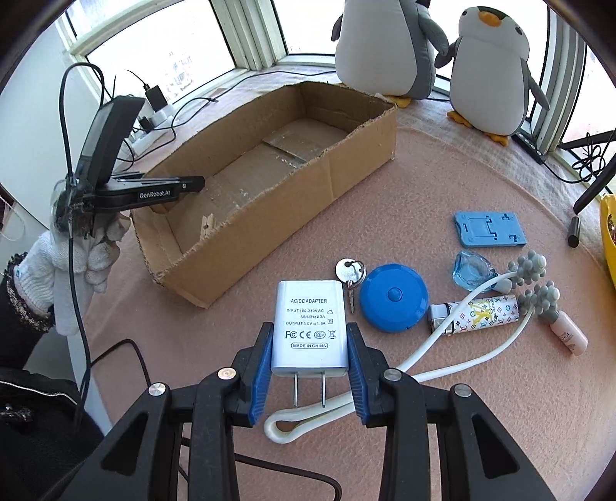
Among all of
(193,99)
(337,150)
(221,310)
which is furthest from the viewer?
(193,99)

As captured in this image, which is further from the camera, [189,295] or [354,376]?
[189,295]

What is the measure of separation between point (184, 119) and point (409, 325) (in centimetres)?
60.8

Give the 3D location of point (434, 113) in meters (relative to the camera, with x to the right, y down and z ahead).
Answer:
(0.196, -0.243, 0.275)

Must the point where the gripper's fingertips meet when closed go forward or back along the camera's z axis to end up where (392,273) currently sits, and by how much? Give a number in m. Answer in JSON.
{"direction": "forward", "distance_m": 0.036}

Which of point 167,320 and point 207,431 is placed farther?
point 167,320

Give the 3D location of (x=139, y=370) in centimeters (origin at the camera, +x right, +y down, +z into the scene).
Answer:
(-17.3, 10.3, 18.0)

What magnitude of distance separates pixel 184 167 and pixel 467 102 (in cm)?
39.4

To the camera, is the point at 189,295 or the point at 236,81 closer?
the point at 189,295

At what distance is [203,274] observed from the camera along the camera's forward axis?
0.161 m

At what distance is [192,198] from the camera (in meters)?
0.262

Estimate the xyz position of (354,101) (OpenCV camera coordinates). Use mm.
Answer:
(51, -187, 217)

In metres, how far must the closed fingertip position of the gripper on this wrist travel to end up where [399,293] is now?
0.071

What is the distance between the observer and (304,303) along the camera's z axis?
11.3 cm

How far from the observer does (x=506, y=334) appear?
0.136 meters

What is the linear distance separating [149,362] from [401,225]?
272 millimetres

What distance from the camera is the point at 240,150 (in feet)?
0.915

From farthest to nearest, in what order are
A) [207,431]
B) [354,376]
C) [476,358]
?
[476,358] → [354,376] → [207,431]

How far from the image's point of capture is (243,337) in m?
0.179

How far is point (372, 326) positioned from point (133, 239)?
1.042 feet

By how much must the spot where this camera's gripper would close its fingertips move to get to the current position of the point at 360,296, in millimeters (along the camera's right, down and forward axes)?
(35, -17, 36)

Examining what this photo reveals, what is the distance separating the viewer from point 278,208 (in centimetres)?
16.9

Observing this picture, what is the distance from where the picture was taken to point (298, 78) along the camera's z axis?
0.410 m

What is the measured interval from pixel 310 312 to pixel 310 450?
11.0 cm

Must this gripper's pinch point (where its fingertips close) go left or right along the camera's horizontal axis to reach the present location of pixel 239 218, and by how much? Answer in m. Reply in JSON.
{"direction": "left", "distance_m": 0.047}

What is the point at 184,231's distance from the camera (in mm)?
240

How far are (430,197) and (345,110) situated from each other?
14.5 centimetres
